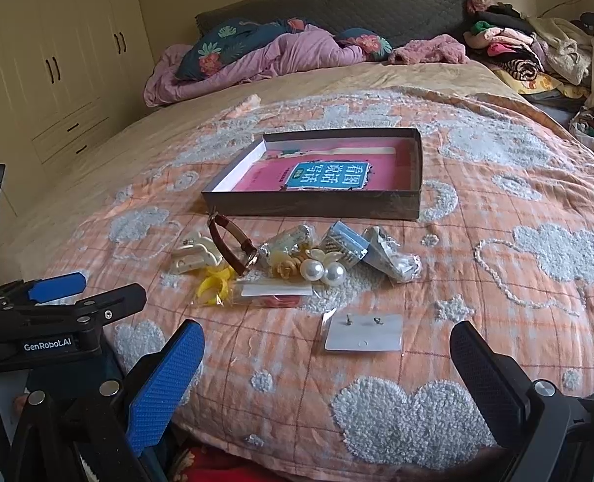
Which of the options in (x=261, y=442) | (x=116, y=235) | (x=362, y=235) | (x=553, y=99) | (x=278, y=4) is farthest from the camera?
(x=278, y=4)

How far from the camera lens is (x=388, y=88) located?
0.848 metres

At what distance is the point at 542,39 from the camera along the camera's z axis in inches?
38.84

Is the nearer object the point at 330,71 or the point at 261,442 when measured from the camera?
the point at 261,442

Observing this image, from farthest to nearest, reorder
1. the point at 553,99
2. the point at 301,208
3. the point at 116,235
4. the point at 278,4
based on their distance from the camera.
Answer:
the point at 278,4 → the point at 553,99 → the point at 116,235 → the point at 301,208

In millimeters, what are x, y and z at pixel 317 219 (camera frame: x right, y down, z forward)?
(26, -27, 384)

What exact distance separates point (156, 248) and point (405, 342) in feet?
1.170

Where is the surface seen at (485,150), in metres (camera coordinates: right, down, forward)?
(0.334, -0.164, 0.450)

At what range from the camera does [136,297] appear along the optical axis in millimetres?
174

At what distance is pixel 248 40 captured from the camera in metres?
1.435

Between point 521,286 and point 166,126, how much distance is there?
1.281m

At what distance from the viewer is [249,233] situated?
0.393 metres

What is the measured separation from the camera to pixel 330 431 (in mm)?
218

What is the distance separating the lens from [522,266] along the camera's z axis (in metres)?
0.250

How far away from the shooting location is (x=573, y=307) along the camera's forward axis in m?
0.201

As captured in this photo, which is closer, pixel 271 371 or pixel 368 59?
pixel 271 371

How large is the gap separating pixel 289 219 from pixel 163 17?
9.950ft

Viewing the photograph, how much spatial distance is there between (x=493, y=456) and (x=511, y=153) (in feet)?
1.618

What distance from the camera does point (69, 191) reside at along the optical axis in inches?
32.83

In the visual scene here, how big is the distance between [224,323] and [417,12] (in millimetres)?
2208

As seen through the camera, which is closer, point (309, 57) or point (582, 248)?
point (582, 248)

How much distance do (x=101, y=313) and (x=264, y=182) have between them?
0.378 metres

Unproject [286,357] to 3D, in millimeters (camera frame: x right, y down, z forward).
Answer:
(-11, 104, 258)
